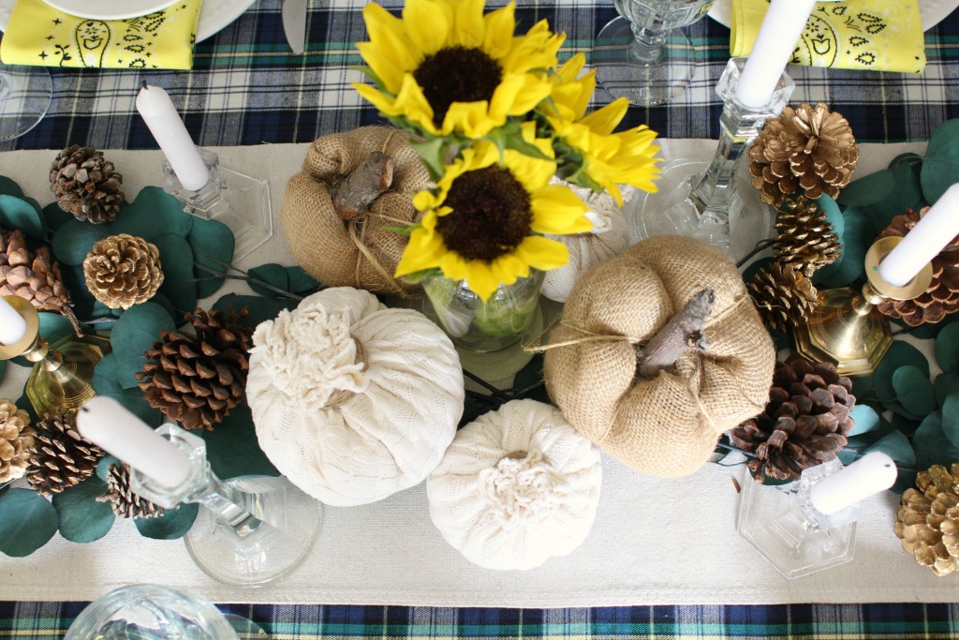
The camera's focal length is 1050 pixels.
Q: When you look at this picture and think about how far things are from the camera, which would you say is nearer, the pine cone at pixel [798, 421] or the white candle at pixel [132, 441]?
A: The white candle is nearer.
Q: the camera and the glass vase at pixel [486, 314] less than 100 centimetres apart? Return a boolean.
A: True
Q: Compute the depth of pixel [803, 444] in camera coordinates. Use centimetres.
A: It's 79.9 centimetres away.
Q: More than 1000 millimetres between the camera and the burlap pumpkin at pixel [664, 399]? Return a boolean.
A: False
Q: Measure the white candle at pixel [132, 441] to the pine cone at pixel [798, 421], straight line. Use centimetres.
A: I'd say 48.3 centimetres.
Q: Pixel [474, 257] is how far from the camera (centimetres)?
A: It's about 68.2 centimetres away.
